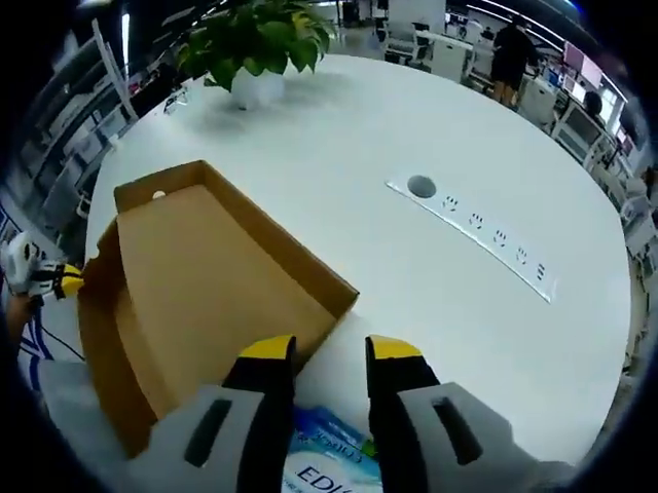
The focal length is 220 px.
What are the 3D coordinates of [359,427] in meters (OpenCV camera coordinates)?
(0.027, 0.169, 0.143)

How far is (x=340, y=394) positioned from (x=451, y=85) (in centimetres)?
80.7

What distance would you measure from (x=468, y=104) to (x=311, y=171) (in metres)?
0.49

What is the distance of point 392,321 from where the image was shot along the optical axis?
19.1 cm

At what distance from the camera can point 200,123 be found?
0.47m

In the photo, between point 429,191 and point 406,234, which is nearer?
point 406,234

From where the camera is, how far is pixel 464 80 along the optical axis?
1.68m

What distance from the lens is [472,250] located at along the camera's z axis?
0.709 ft

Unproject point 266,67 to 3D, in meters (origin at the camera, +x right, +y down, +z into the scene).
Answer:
(-0.130, -0.362, 0.322)

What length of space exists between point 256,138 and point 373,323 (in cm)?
37.7

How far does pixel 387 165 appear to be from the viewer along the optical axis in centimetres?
29.2

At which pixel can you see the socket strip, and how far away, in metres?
(472, 236), 0.225 metres

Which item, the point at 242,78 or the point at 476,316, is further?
the point at 242,78

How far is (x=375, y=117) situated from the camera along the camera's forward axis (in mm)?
365

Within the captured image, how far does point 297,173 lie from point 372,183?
0.11 m

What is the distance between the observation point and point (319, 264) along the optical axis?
0.599 ft

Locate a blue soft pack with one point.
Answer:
(329,467)

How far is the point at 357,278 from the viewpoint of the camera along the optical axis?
0.22 metres

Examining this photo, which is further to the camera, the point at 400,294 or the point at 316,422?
the point at 400,294
